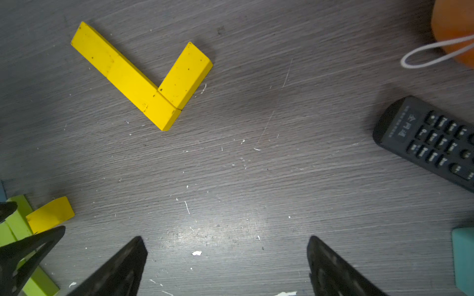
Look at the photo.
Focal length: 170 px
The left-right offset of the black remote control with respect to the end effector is 6.3 inches right.
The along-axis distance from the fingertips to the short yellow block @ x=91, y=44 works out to 6.4 inches.
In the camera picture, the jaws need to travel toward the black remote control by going up.
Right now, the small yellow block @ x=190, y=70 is 6.3 inches from the gripper tips.
